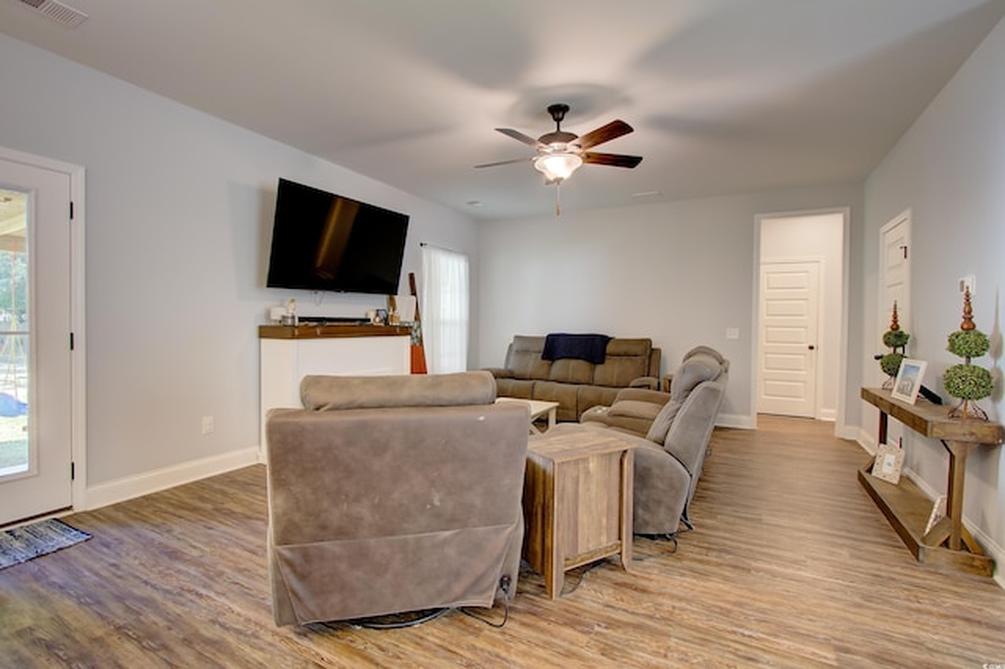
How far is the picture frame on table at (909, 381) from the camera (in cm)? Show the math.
Opposite edges: (915, 359), (902, 402)
True span ≈ 27.4 cm
Span in the image = √((915 - 902)² + (402 - 359)²) = 45 px
Focal length ≈ 490 px
Distance from the camera = focal length × true span / span in the image = 490 × 27.4 / 45 = 298.4 cm
